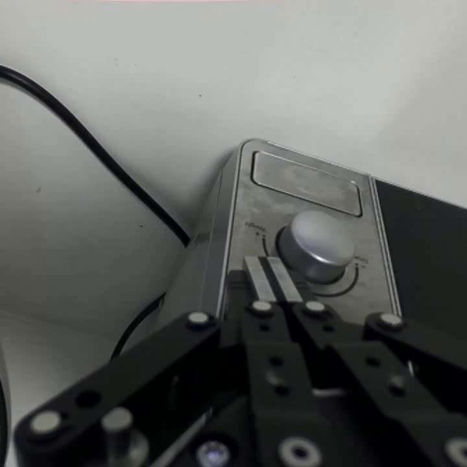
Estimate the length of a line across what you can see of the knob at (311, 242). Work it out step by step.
Actual size ~ 3.0 cm
Edges: (286, 225), (346, 266)
Size in pixels = sqrt((346 - 286)**2 + (266 - 225)**2) = 73 px
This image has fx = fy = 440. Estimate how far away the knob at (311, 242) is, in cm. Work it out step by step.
Distance from the camera = focal length * actual size / size in pixels = 440 * 3.0 / 73 = 18.1 cm
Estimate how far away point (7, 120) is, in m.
0.29
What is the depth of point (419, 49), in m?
0.21
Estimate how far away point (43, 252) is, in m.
0.39
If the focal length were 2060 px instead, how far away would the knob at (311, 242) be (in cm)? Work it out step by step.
Distance from the camera = focal length * actual size / size in pixels = 2060 * 3.0 / 73 = 84.7 cm
